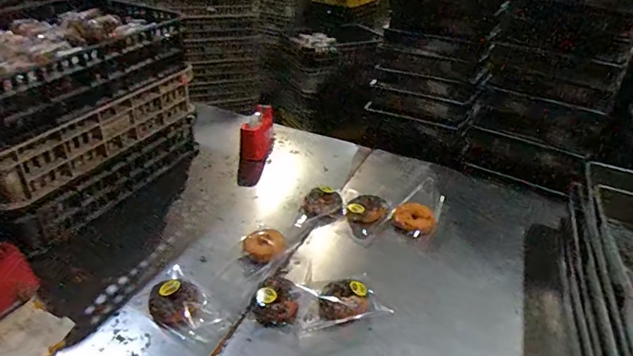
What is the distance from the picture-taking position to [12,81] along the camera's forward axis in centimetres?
84.3

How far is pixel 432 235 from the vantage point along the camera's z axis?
3.503ft

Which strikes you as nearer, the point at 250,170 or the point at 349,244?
the point at 349,244

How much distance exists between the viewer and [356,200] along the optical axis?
1145 mm

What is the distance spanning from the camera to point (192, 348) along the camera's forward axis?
2.651ft

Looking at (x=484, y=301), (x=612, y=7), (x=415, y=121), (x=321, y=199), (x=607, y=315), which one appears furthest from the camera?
(x=415, y=121)

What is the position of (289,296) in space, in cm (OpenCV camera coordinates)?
(-5.3, 23.3, 87.6)

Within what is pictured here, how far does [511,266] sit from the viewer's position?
1041 mm

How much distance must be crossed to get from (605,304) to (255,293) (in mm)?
615

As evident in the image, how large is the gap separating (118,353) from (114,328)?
0.177 feet

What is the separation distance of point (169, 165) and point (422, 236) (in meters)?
0.740

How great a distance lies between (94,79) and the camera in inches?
39.05

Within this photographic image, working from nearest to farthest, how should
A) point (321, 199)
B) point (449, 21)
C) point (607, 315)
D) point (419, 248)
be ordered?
point (607, 315) < point (419, 248) < point (321, 199) < point (449, 21)

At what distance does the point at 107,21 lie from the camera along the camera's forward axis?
4.323ft

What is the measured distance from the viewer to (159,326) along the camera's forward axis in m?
0.838

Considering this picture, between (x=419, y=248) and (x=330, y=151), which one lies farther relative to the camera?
(x=330, y=151)

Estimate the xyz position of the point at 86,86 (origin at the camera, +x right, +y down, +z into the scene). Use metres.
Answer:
(-0.513, -0.203, 0.983)

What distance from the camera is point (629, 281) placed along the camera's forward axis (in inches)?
26.78

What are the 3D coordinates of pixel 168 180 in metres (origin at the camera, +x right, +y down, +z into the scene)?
(-0.433, 0.009, 1.295)

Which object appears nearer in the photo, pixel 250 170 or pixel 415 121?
pixel 250 170

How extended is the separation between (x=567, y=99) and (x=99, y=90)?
4.428 feet

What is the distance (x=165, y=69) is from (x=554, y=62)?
3.877 ft

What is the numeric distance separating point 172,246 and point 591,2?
1.365m
